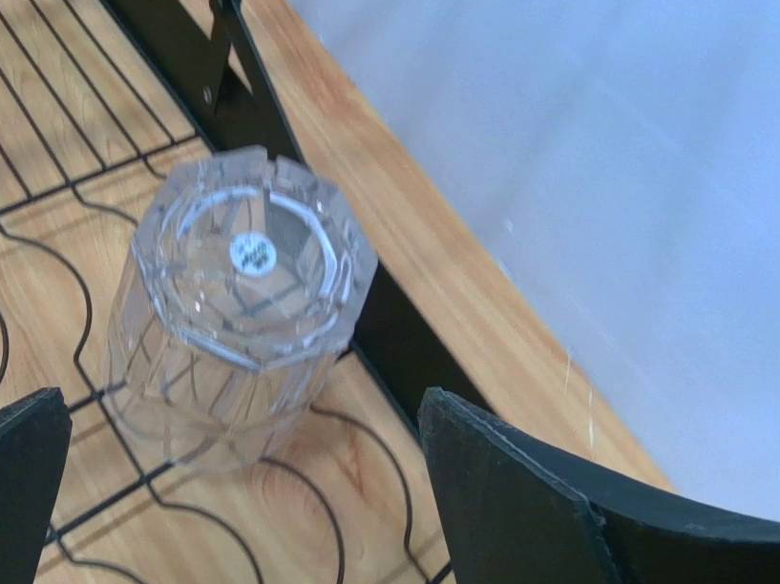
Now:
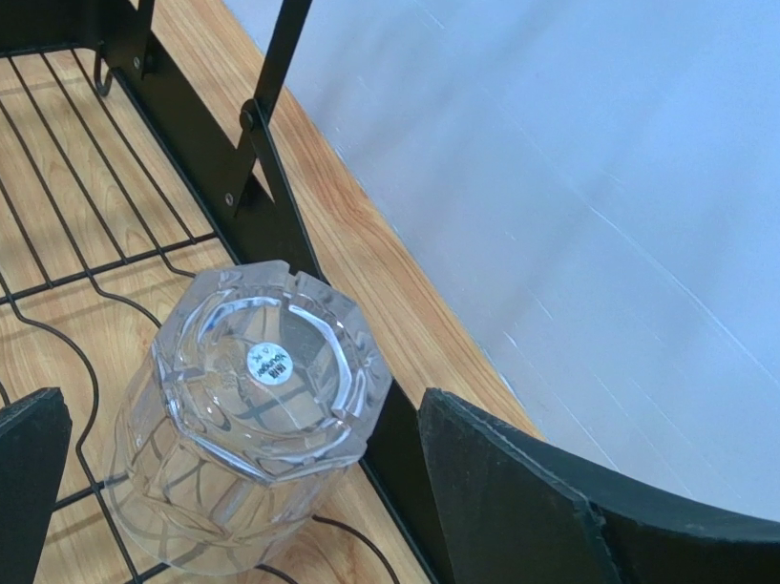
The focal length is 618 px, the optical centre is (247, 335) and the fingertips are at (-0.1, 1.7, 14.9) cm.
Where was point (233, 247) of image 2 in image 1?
[216, 146]
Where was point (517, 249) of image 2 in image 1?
[511, 129]
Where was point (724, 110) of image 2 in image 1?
out of view
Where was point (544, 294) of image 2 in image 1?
[539, 175]
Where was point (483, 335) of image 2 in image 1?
[478, 222]
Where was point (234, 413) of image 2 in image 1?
[221, 306]
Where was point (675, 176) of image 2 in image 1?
[672, 38]
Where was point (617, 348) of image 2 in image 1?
[614, 226]
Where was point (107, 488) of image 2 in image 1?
[108, 395]
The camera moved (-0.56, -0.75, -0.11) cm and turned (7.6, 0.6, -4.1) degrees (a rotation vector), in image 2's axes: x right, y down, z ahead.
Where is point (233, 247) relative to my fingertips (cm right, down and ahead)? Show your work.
Same point in image 1: (216, 146)
Lens distortion: small
Without the rotation = (216, 146) rotated by (-7.6, -0.6, 4.1) degrees = (221, 231)
Shift in y = 231 − 247 = -16 px
Pixels from centre = 231 − 335 = -104 px
Depth = (focal length × move down − pixels from centre × move ahead) ÷ shift = (618 × (-0.75) − (-104) × (-0.11)) ÷ (-16) = (-463.5 − 11.44) ÷ (-16) = -474.94 ÷ (-16) = 29.7 cm
Right of the camera = (x − centre x) × depth ÷ focal length = (233 − 247) × 29.7 ÷ 618 = -0.7 cm
Down from the camera = (y − centre y) × depth ÷ focal length = (247 − 335) × 29.7 ÷ 618 = -4.2 cm
Offset = (right, down, depth) − fingertips = (-0.7, -4.2, 29.7) − (-0.1, 1.7, 14.9) = (-0.6, -5.9, 14.8) cm
Between the fingers? no
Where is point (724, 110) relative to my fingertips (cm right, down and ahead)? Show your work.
Same point in image 1: out of view, so can't triangulate
Depth by eye ≈ 20.7 cm
Right of the camera ≈ 16.2 cm
Down from the camera ≈ -7.7 cm
Offset = (right, down, depth) − fingertips = (16.2, -7.7, 20.7) − (-0.1, 1.7, 14.9) = (16.3, -9.4, 5.8) cm
Between the fingers? no
